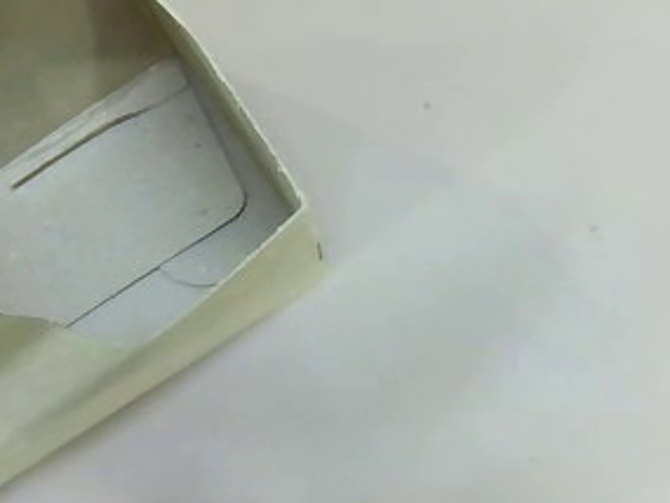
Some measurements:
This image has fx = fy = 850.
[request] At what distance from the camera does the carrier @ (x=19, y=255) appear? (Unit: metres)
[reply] 0.248
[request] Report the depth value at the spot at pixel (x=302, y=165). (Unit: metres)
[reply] 0.247
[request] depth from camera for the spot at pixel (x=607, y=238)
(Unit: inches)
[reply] 9.4
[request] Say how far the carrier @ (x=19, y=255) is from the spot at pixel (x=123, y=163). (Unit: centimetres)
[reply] 4.2
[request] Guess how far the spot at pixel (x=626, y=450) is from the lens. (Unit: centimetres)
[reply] 22.8
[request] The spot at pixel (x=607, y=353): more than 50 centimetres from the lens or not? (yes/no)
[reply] no
